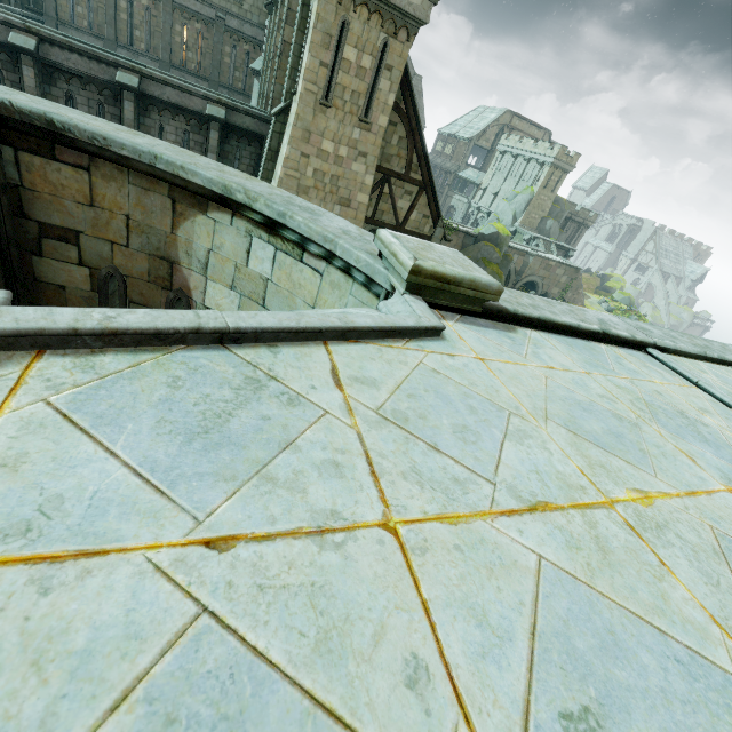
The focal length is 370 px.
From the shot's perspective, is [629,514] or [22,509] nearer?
[22,509]

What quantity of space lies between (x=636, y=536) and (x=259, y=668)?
5.59 ft

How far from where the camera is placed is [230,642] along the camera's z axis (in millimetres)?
877

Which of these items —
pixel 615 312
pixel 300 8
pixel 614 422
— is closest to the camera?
pixel 614 422

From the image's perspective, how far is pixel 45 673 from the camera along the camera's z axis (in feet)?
2.42

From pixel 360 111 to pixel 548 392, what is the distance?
15.2m

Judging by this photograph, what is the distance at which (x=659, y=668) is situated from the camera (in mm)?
1187

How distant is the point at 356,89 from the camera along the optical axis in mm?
13617

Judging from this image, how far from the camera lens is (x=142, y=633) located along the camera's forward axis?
2.75 ft

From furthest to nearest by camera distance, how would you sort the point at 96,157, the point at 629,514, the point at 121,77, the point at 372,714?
the point at 121,77 → the point at 96,157 → the point at 629,514 → the point at 372,714

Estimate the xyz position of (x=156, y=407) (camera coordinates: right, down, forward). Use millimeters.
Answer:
(-787, 157, 1373)

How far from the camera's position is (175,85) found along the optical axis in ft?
49.5

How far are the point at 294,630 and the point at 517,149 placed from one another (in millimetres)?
68340

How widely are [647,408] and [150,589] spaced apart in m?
3.59

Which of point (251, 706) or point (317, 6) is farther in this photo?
point (317, 6)

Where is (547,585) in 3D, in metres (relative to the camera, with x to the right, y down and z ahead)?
(0.65, 0.78, 1.31)

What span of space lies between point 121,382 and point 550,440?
216cm

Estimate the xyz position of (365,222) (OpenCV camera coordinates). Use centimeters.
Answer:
(-3, -737, 1880)

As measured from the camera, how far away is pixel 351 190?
1553 centimetres

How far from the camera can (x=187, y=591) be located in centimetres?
93

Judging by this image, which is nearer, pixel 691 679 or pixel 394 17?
pixel 691 679

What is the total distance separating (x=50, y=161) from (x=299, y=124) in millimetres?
11635

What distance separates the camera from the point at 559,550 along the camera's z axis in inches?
57.4
